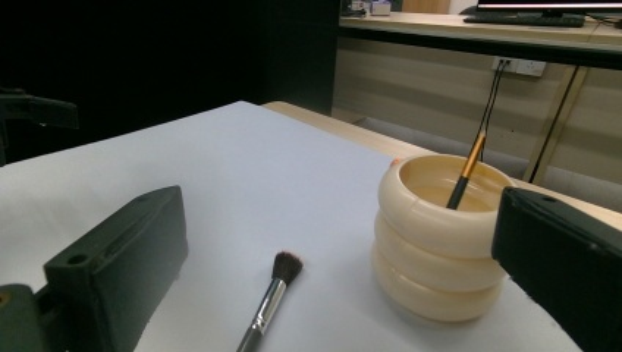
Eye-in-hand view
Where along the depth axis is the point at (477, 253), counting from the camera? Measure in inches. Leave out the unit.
7.8
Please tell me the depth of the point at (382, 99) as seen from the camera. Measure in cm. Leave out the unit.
167.4
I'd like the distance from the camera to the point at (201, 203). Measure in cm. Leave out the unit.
37.3
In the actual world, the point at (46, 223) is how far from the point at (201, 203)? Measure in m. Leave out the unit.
0.163
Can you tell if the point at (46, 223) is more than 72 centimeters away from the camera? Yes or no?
no
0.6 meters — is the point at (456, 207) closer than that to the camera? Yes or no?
yes
